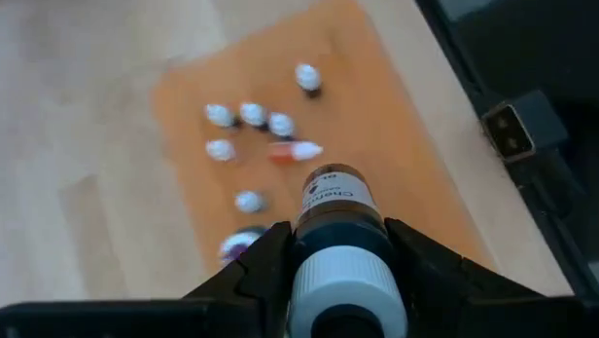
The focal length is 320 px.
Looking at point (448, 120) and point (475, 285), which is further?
point (448, 120)

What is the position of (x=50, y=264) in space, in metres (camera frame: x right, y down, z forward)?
(-0.265, 0.101, 0.334)

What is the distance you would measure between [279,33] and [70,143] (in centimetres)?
25.7

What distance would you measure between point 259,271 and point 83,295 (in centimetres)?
34.8

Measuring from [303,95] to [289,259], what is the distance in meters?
0.237

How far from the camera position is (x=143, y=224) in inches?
12.53

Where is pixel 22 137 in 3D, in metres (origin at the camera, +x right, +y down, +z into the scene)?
(-0.315, -0.035, 0.361)

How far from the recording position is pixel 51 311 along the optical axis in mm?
35

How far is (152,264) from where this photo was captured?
0.311 meters

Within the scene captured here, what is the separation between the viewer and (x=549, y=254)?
247 millimetres

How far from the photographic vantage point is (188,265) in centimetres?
30.4

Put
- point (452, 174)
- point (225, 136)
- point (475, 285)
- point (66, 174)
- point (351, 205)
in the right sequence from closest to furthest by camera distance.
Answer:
1. point (475, 285)
2. point (351, 205)
3. point (452, 174)
4. point (225, 136)
5. point (66, 174)

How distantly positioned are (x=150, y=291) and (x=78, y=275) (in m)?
0.085

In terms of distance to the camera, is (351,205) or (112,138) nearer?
(351,205)

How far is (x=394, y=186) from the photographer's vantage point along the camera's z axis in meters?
0.275

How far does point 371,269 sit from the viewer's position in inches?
2.78

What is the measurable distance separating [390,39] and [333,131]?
0.101m

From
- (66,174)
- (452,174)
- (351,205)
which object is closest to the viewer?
(351,205)

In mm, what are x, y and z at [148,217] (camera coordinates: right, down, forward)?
(-152, 49, 318)

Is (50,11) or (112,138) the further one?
(50,11)

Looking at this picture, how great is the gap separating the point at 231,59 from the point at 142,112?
4.35 inches

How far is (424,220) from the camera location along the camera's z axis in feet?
0.878

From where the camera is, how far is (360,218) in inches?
3.32
